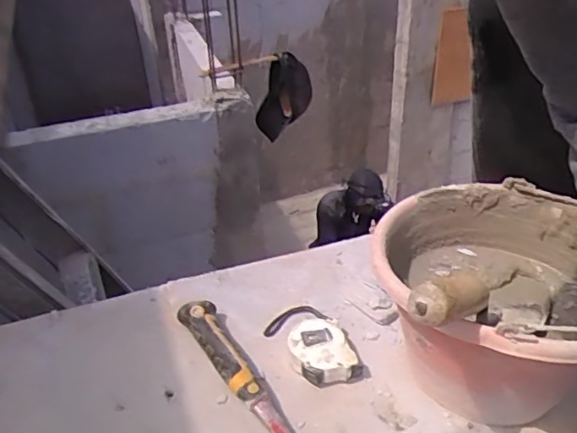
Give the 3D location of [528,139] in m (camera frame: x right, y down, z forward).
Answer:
(0.245, -0.079, 0.555)

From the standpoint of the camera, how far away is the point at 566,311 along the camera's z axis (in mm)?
542

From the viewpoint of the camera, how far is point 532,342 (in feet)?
1.385

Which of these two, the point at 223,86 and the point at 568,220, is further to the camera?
the point at 223,86

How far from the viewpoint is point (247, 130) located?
1665 mm

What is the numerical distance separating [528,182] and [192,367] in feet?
1.379

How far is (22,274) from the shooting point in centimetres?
104.1

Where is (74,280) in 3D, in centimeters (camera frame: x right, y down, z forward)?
(-48.4, 14.4, 123.2)

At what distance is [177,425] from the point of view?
1.833ft

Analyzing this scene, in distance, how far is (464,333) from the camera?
0.437 m

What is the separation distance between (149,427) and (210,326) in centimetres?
12.2

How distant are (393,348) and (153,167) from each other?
3.377 feet

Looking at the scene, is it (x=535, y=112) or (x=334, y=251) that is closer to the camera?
(x=535, y=112)

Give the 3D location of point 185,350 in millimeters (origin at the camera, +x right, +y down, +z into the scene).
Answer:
(-119, 155, 628)

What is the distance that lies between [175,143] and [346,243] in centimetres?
97.1

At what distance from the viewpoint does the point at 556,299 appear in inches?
21.95

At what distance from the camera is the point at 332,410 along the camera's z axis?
1.862ft

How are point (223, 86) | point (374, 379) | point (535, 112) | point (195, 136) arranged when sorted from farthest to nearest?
point (195, 136) > point (223, 86) > point (374, 379) > point (535, 112)

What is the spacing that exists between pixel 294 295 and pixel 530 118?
0.344m

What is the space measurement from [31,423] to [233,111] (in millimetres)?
1107

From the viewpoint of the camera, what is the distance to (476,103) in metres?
0.517

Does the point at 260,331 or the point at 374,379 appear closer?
the point at 374,379

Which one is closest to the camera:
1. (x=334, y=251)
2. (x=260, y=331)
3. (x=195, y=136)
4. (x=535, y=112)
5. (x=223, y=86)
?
(x=535, y=112)
